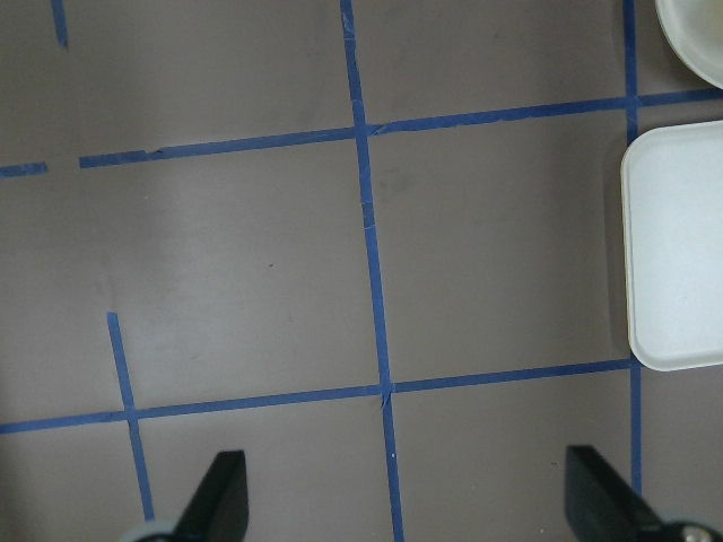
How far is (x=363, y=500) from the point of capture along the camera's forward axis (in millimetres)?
521

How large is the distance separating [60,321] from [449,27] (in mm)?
438

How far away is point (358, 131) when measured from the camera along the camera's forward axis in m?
0.459

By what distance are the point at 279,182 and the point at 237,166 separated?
0.128 feet

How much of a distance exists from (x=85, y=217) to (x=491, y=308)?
0.378 metres

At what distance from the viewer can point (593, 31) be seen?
17.51 inches

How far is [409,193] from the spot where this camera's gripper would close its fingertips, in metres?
0.335

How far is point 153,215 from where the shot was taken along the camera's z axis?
471mm

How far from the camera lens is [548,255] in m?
0.479

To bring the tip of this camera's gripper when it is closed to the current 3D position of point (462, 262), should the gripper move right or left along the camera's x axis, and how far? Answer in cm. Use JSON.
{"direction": "right", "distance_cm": 7.8}

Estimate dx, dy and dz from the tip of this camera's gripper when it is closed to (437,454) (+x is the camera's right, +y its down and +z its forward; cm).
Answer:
(6.0, 12.2, 35.3)

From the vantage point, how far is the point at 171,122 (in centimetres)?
45.7

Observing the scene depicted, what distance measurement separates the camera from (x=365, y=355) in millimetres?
495

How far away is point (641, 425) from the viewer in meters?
0.509

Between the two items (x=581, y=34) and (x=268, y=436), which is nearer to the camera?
(x=581, y=34)

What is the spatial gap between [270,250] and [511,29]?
0.924 feet

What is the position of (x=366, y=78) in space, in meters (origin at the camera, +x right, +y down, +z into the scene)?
(0.002, -0.165, 0.451)

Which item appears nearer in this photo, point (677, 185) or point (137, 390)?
point (677, 185)

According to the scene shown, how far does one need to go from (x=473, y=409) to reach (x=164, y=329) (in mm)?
302

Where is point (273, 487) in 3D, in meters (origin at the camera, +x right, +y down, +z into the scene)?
(-0.089, 0.213, 0.518)

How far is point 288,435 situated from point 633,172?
1.310ft

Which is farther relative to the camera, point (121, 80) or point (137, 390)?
point (137, 390)

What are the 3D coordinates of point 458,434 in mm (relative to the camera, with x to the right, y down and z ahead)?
(91, 158, 509)

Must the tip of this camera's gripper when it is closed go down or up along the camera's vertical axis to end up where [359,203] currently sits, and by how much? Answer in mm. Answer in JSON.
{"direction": "up", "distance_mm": 118}

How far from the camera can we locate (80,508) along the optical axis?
52.2 centimetres
